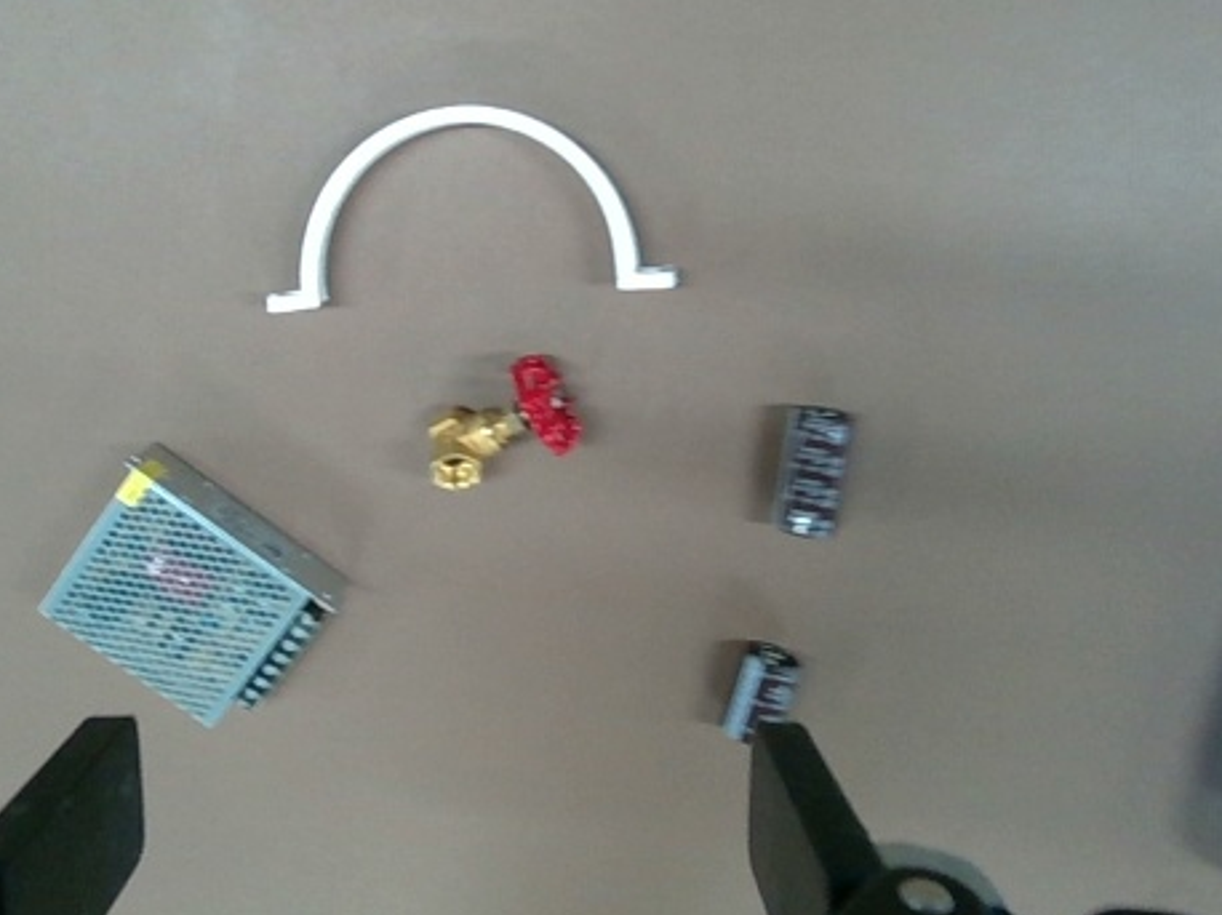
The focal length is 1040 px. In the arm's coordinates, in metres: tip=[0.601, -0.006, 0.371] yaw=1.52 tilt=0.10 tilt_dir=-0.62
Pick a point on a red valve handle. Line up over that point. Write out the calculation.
Red valve handle: at (545, 404)
Where the gripper would land: (527, 395)
Error right in the picture ≈ 0.008 m
Error up in the picture ≈ -0.005 m
Picture right, in the arm's axes = (cos(yaw), sin(yaw)) = (cos(1.52), sin(1.52)) = (0.051, 0.999)
Picture up, in the arm's axes = (-sin(yaw), cos(yaw)) = (-0.999, 0.051)
Move = error right × picture right + error up × picture up = 0.008 × (0.051, 0.999) + (-0.005) × (-0.999, 0.051) = (0.005, 0.008) m
New position = tip + move = (0.601, -0.006) + (0.005, 0.008) = (0.606, 0.002) m
Distance to move = √(0.005² + 0.008²) = 0.009 m
Lined up before moving (within 0.02 m)? 0.009 < 0.02, so yes
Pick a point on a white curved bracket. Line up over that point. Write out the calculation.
White curved bracket: at (636, 276)
Where the gripper would land: (527, 395)
Error right in the picture ≈ 0.052 m
Error up in the picture ≈ 0.055 m
Picture right, in the arm's axes = (cos(yaw), sin(yaw)) = (cos(1.52), sin(1.52)) = (0.051, 0.999)
Picture up, in the arm's axes = (-sin(yaw), cos(yaw)) = (-0.999, 0.051)
Move = error right × picture right + error up × picture up = 0.052 × (0.051, 0.999) + 0.055 × (-0.999, 0.051) = (-0.052, 0.055) m
New position = tip + move = (0.601, -0.006) + (-0.052, 0.055) = (0.549, 0.049) m
Distance to move = √((-0.052)² + 0.055²) = 0.076 m
Lined up before moving (within 0.02 m)? 0.076 ≥ 0.02, so no
